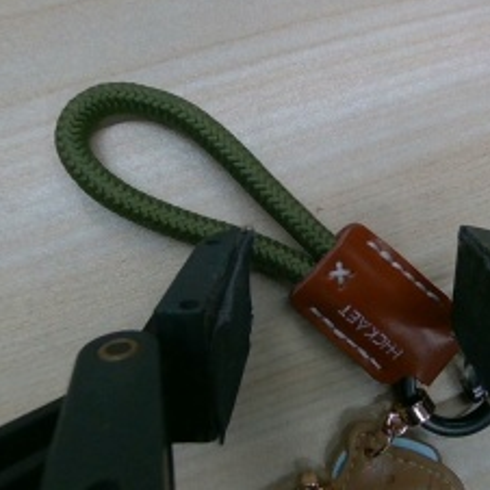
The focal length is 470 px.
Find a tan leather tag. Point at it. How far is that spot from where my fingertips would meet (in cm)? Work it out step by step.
Where the fingertips would meet: at (356, 261), depth ≈ 11.4 cm
Tan leather tag: at (365, 298), depth ≈ 10.8 cm
Ahead = object depth - fingertip depth = 10.8 - 11.4 = -0.6 cm
Right of the fingertips ≈ 0.2 cm
Down from the fingertips ≈ 0.8 cm
Distance = sqrt(ahead^2 + right^2 + down^2) = sqrt((-0.6)^2 + 0.2^2 + 0.8^2) = 1.0 cm
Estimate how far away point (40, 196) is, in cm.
11.1
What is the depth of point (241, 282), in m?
0.085
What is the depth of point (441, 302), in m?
0.109
